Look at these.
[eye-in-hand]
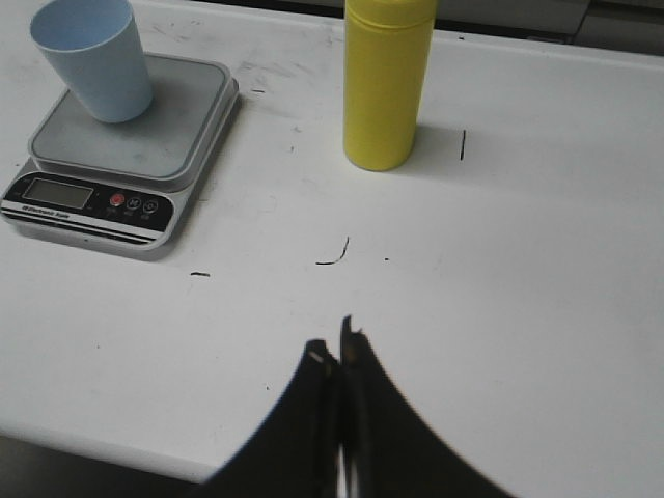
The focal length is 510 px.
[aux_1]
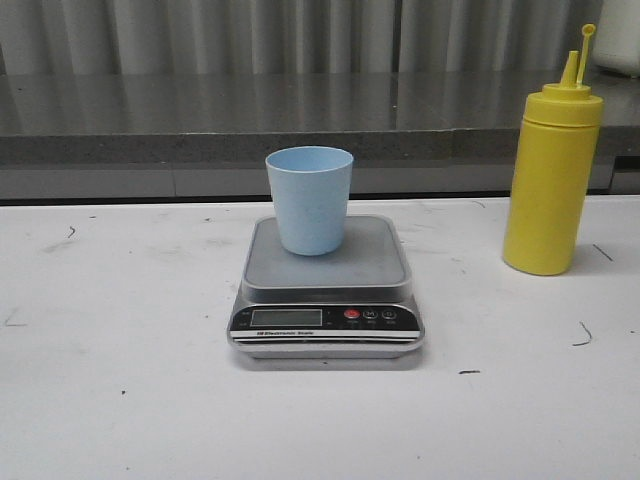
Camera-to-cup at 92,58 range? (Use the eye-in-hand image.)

~37.1 centimeters.

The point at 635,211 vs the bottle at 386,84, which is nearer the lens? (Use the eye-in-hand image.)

The bottle at 386,84.

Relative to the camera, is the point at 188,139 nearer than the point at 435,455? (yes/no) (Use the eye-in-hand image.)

No.

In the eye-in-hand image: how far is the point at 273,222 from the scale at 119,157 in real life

~13.6 centimeters.

